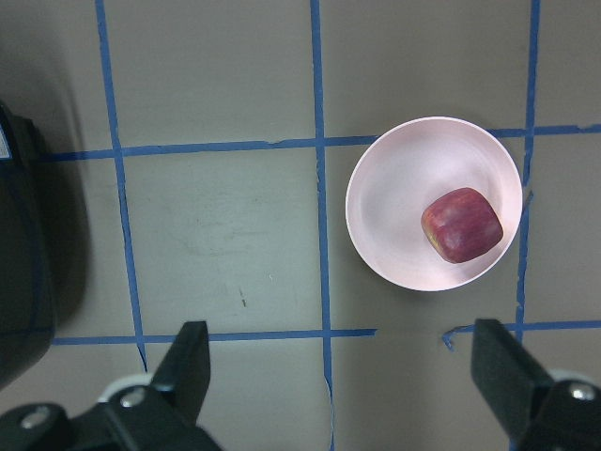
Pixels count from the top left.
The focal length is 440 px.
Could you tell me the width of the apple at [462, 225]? Roughly 6.9 centimeters.
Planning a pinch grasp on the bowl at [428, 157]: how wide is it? I'd put it at 19.2 centimeters.
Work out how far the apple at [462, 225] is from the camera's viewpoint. About 43.6 centimeters from the camera.
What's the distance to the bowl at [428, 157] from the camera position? 49.3 centimeters or so.
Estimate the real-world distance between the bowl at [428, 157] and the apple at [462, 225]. About 9.7 centimeters, straight-line.
